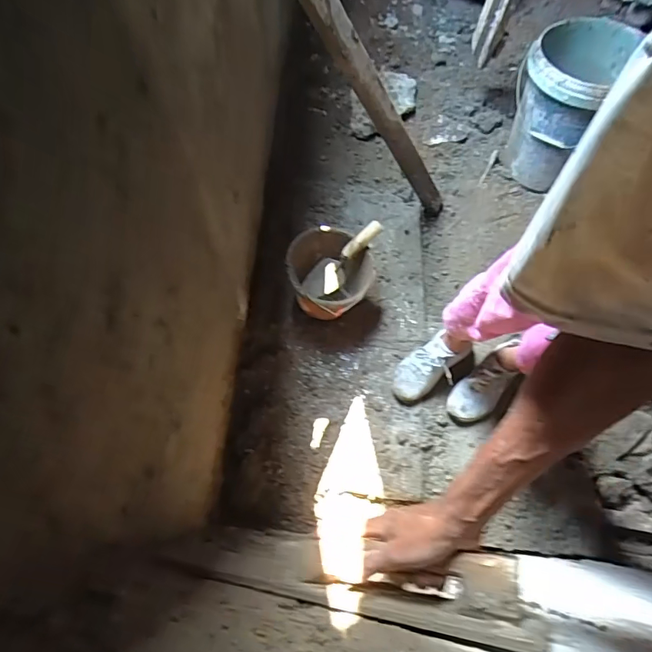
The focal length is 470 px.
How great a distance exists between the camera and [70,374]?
0.408 meters

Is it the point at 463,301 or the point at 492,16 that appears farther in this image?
the point at 492,16

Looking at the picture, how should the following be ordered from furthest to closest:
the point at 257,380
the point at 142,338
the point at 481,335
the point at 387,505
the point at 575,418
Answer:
1. the point at 257,380
2. the point at 387,505
3. the point at 481,335
4. the point at 142,338
5. the point at 575,418

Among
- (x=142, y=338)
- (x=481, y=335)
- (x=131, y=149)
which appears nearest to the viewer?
(x=131, y=149)

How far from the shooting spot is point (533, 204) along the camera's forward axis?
59.72 inches

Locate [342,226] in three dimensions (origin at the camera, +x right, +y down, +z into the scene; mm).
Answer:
(55, -329, 1551)

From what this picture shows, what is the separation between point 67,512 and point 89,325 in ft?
0.558

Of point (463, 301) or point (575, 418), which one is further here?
point (463, 301)

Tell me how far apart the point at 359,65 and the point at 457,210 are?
0.712 meters

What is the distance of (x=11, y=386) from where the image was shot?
1.073 feet

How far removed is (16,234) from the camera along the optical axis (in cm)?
32.2

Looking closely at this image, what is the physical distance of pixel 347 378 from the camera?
1.306 m

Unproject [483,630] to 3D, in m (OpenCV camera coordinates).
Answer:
(0.132, 0.255, 0.393)

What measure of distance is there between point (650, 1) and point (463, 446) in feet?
6.373

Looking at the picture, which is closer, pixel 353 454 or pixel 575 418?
pixel 575 418

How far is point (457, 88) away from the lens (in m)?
1.748

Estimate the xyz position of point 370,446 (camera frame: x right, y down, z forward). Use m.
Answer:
(0.117, 0.313, 1.221)

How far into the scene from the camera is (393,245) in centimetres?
152.2

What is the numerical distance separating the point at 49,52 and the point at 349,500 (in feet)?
3.572

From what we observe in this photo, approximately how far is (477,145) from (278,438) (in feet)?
4.015

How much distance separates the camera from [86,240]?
0.428 metres

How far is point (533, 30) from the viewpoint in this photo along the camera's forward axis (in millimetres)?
2052

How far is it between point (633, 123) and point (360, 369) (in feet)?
3.659
